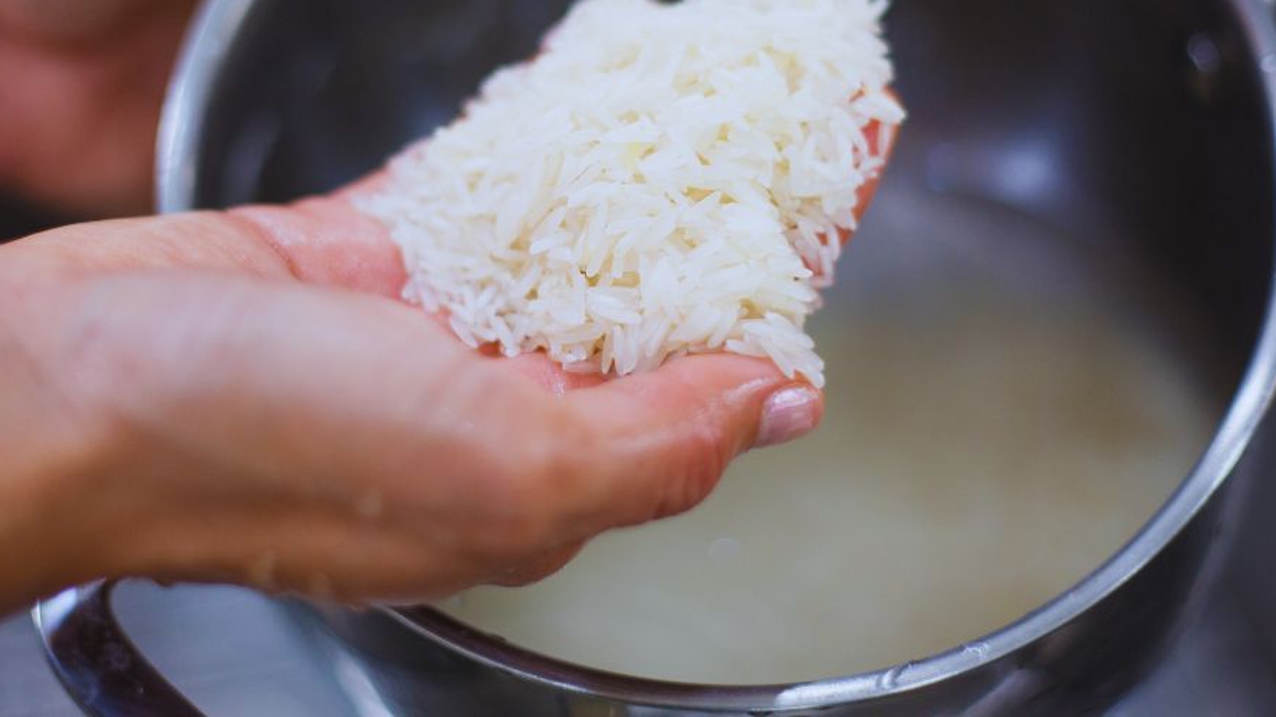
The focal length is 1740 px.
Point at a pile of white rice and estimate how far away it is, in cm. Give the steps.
Position in the image: (654, 177)
Edge pixels: (405, 295), (887, 68)
Apparent span = sqrt((887 - 405)^2 + (295 - 68)^2) = 533 px
Physical span ≈ 9.0 cm
Distance from the camera = focal length * physical span / apparent span = 1740 * 9.0 / 533 = 29.4 cm
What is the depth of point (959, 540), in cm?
35.9
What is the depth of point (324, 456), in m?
0.229
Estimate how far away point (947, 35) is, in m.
0.399
